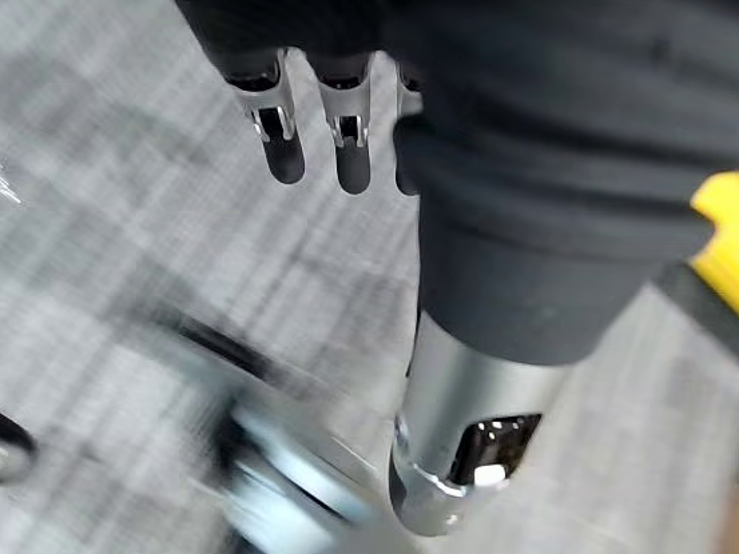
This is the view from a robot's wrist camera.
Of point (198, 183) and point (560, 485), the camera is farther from point (560, 485).
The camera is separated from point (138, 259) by 53.8 cm.
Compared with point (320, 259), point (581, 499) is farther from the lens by 12.9 cm.
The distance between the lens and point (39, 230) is 51.9 cm.
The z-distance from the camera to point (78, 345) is 51.8 cm.
